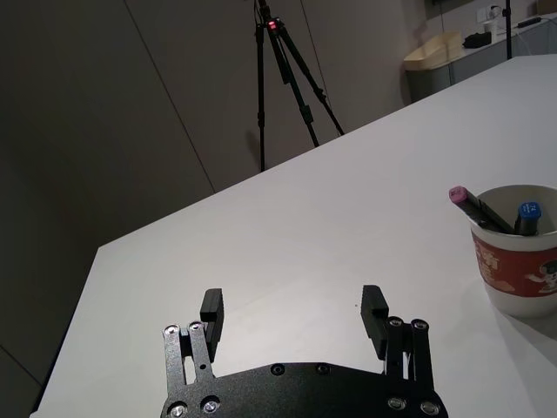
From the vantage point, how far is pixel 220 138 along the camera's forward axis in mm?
3531

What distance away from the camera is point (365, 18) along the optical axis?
11.909 feet

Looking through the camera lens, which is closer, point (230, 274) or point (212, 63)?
point (230, 274)

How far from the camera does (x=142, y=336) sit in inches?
22.72

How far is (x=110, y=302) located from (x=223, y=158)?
9.946 feet

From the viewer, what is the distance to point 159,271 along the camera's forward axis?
2.491 feet

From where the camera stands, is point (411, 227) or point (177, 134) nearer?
point (411, 227)

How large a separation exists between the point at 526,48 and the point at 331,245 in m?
3.307

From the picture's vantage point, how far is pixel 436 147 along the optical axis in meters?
0.725

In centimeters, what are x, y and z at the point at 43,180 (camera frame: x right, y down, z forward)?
(-206.4, -28.2, 298.7)

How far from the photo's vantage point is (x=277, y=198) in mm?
837

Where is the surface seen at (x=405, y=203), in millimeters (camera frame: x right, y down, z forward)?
(226, -16, 604)

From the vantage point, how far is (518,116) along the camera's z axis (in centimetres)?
71.3

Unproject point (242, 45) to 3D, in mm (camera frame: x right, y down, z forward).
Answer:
(-328, -1566, 3195)

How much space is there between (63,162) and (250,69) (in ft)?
6.287

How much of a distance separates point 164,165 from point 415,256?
3255mm

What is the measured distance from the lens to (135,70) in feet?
9.590

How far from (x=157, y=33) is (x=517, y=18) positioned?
3162 mm

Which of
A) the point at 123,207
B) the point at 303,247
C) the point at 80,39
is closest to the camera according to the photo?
the point at 303,247

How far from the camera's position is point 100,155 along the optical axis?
3104 millimetres

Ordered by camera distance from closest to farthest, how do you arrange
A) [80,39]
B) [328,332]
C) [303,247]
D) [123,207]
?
[328,332], [303,247], [80,39], [123,207]

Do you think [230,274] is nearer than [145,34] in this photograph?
Yes

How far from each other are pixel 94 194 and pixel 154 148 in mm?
717
